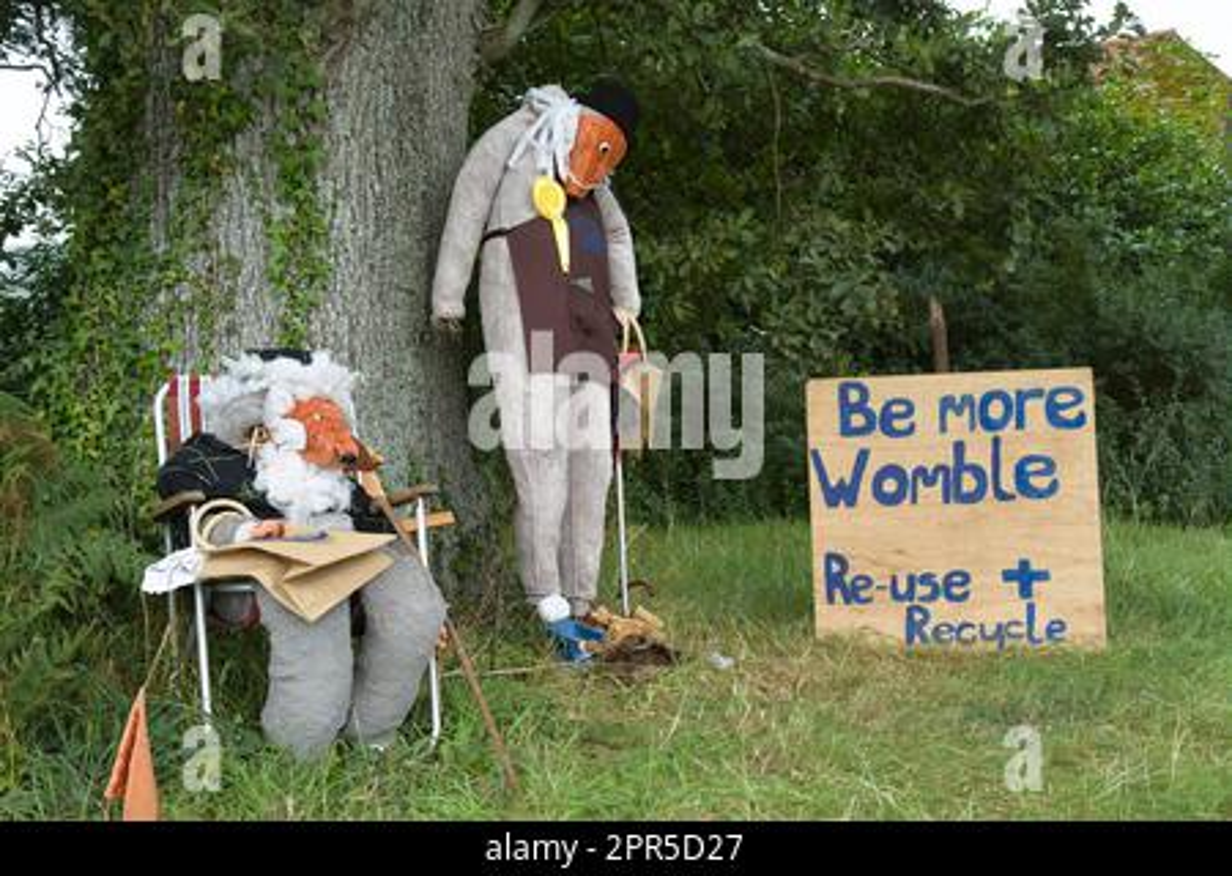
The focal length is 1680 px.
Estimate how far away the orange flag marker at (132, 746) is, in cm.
371.5
